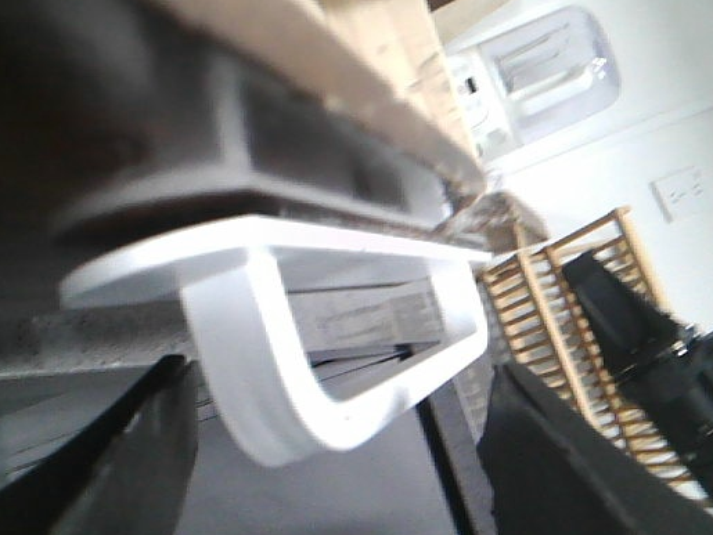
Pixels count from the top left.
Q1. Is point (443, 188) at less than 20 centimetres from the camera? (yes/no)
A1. Yes

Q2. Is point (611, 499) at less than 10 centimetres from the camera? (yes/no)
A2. Yes

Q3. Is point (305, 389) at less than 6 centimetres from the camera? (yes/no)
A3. No

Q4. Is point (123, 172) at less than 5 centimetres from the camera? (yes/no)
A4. No

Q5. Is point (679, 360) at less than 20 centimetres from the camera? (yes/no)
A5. No

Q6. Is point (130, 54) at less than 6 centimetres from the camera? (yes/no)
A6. Yes

